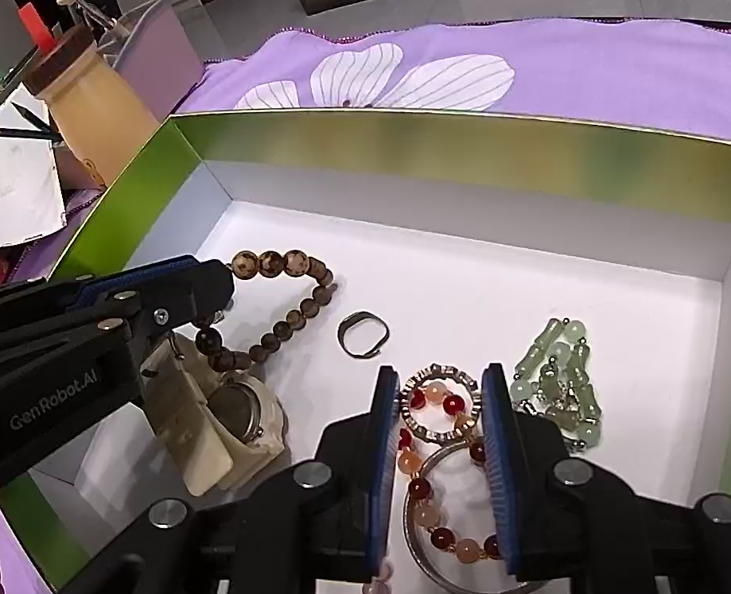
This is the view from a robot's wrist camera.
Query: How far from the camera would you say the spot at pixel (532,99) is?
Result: Estimated at 254 millimeters.
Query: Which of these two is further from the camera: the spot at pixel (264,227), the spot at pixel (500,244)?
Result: The spot at pixel (264,227) lies farther out.
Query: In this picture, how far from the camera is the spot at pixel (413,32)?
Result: 338 millimeters from the camera.
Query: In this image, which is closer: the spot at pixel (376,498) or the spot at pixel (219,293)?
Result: The spot at pixel (376,498), it seems.
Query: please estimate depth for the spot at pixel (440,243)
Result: That's 217 millimeters.
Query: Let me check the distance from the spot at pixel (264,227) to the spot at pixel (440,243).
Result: ~106 millimeters
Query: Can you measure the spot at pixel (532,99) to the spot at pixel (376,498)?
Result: ~248 millimeters
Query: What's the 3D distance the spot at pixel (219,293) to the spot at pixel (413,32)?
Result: Approximately 274 millimeters.
